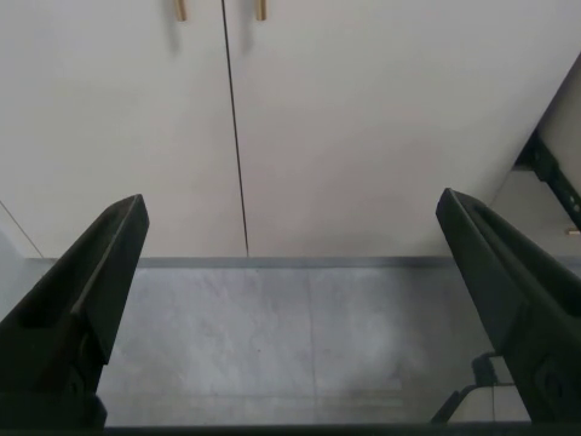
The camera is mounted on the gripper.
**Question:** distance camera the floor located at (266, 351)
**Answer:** 72 centimetres

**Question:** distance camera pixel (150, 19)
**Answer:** 41 centimetres

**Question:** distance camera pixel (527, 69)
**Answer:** 48 centimetres

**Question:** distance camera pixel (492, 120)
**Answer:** 53 centimetres

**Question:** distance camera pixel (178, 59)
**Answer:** 44 centimetres

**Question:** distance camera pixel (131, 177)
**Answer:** 57 centimetres

